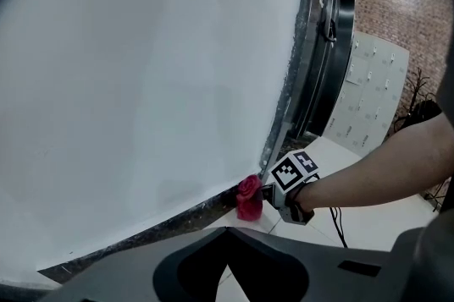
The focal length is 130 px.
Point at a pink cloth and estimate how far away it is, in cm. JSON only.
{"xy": [249, 204], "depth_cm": 34.4}
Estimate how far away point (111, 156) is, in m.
0.130
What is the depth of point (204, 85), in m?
0.175
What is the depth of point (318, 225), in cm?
39.1
